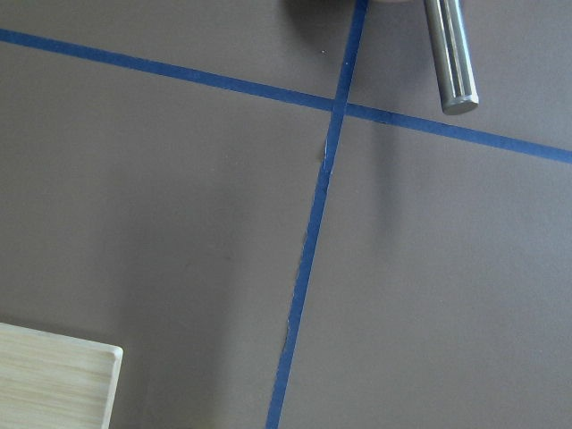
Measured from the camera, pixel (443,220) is 0.340 m away.
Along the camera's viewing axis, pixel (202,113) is 0.336 m out.
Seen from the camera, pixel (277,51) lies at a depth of 0.338 m.
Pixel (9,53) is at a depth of 0.333 m.
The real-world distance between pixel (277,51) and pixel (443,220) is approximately 0.194 m.
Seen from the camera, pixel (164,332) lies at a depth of 0.332 m.
